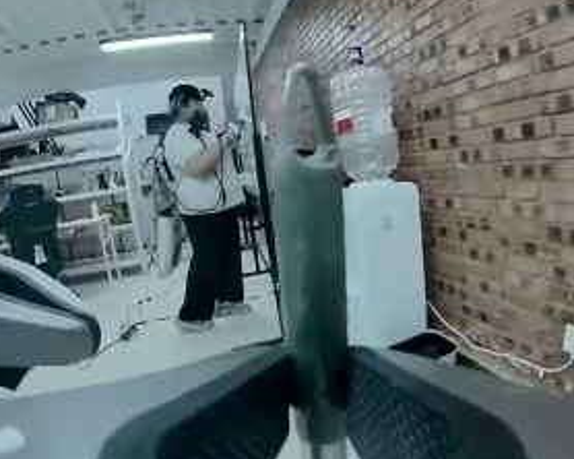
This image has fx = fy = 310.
Pixel <75, 141> is how far from the camera? ~3.51 metres
Pixel <129, 133> is how far from the camera? ~3.57 metres
Pixel <321, 11> is how far from the camera? ~1.75 metres
Pixel <118, 276> is how far from the camera? ~3.35 metres
Pixel <42, 120> is how far from the camera? ~3.02 metres
Pixel <273, 307> is how far from the camera? ~2.24 metres
